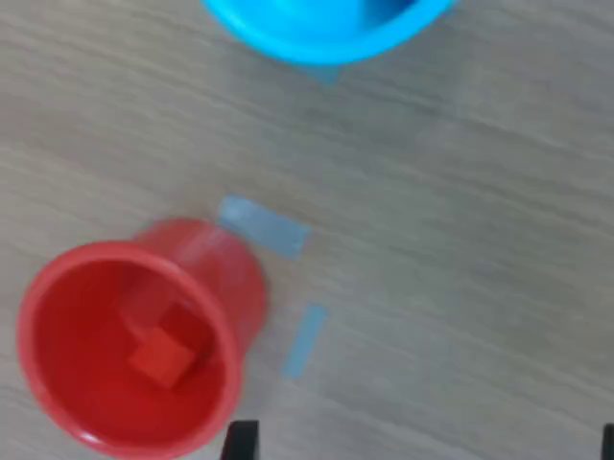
- the surface at (199, 377) depth: 291mm
- distance camera to the surface at (587, 165): 249mm
- distance from camera to the surface at (119, 327): 301mm
- depth of the surface at (236, 90): 268mm
- depth at the surface at (487, 426): 294mm
- estimated depth of the surface at (125, 405): 268mm
- depth to the surface at (373, 361): 295mm
